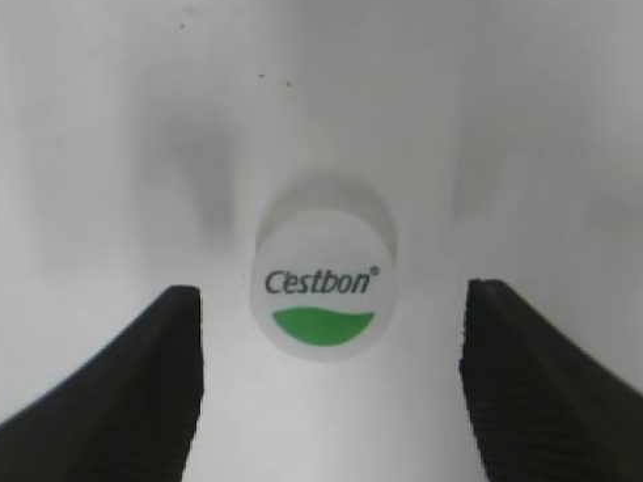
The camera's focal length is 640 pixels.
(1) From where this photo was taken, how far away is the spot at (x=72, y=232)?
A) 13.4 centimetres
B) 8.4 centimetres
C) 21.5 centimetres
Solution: A
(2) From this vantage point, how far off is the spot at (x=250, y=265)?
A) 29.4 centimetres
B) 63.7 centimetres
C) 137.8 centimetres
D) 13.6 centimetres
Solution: D
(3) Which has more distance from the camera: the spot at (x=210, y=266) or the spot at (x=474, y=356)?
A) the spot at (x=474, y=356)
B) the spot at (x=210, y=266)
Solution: B
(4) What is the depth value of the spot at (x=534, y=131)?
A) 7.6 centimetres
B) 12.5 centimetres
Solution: B
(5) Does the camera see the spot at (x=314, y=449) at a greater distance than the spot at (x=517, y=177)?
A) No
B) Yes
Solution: B
